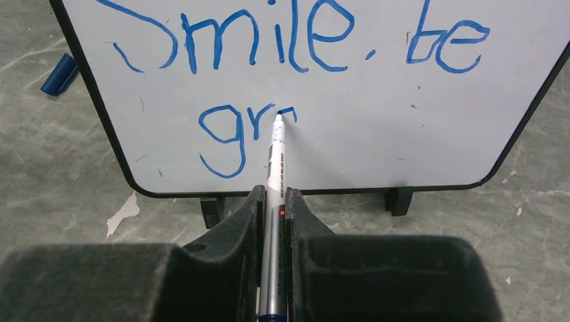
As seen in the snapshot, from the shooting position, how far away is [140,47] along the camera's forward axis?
0.164 metres

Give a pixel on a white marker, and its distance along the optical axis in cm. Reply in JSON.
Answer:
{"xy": [273, 168], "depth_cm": 15.5}

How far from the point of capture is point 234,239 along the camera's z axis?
83 mm

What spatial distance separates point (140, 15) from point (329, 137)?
136 mm

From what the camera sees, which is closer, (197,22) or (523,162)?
(197,22)

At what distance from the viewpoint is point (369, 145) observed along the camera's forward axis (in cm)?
21.7

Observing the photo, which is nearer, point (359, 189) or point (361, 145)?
point (361, 145)

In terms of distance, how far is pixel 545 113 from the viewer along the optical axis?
0.316 m

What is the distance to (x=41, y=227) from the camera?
0.241m

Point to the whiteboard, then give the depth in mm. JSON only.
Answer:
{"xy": [417, 127], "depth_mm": 210}

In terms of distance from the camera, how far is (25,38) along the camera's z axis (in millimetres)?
287

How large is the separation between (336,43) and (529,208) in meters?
0.265

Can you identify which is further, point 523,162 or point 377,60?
point 523,162

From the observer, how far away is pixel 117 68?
171mm

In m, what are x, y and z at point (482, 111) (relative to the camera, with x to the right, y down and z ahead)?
(0.136, -0.034, 0.204)

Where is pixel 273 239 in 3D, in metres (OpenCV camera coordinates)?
(-0.007, 0.032, 0.118)

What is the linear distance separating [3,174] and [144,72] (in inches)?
7.49

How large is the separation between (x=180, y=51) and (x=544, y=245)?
1.163 feet

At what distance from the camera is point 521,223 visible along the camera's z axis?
0.916 ft
